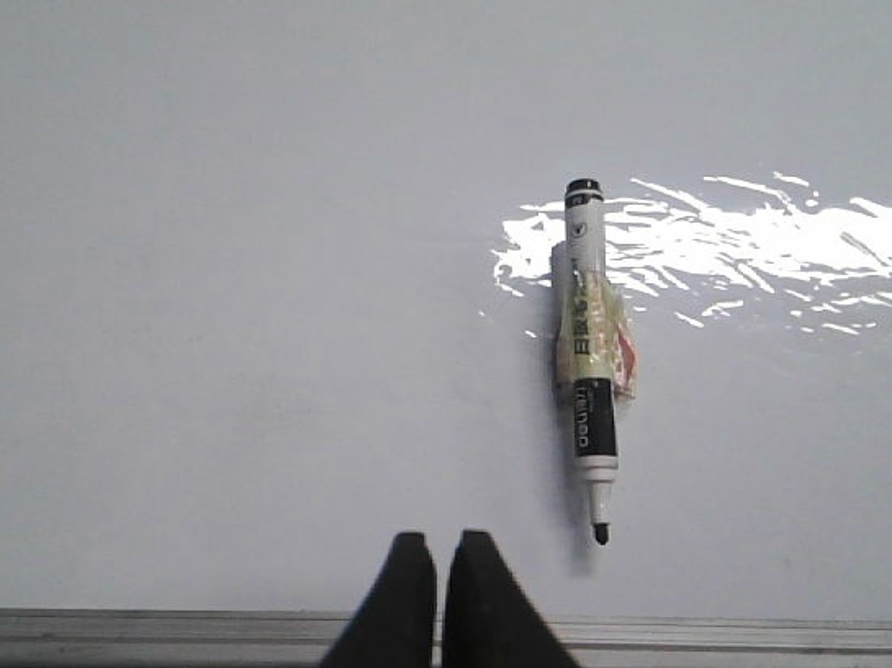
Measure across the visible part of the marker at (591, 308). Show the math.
Physical size ≈ 13.4 cm
Opposite edges: (586, 179), (600, 542)
Size in pixels = √((600 − 586)² + (542 − 179)²) = 363 px
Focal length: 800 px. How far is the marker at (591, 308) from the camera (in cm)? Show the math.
Distance from the camera = focal length × physical size / size in pixels = 800 × 13.4 / 363 = 29.5 cm
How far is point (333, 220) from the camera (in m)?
0.34
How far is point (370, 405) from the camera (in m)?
0.31
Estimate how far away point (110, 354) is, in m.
0.31
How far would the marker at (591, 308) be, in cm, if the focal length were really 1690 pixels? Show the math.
Distance from the camera = focal length × physical size / size in pixels = 1690 × 13.4 / 363 = 62.4 cm
